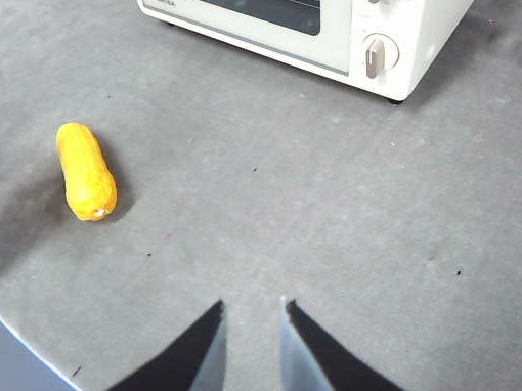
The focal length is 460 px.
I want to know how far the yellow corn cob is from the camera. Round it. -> approximately 44 cm
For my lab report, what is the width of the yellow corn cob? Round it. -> approximately 4 cm
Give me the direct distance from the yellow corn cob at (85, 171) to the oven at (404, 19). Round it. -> approximately 32 cm
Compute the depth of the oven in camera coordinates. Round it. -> approximately 39 cm
